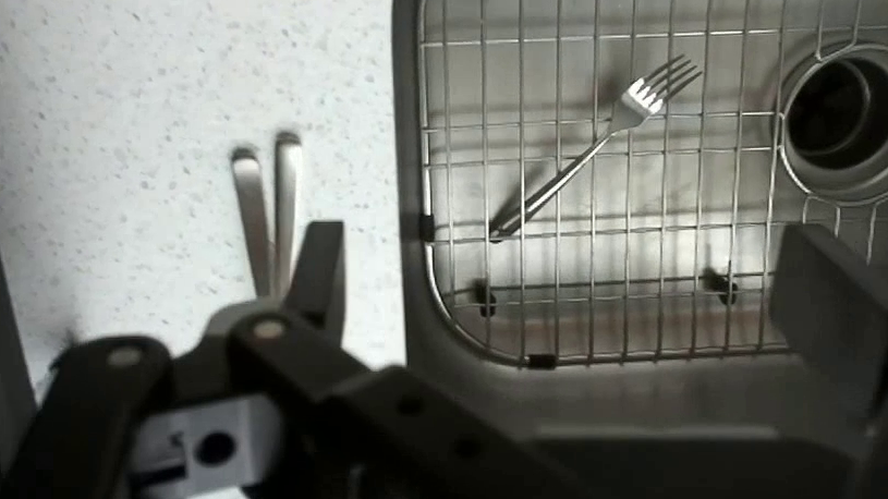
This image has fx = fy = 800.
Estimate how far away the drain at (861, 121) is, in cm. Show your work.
Physical size ~ 12.4 cm
Edges: (861, 45), (861, 203)
Apparent size = 203 - 45 = 158 px
Distance from the camera = focal length * physical size / apparent size = 800 * 12.4 / 158 = 62.8 cm
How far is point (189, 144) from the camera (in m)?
0.35
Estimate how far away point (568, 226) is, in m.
0.61
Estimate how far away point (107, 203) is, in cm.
35.5
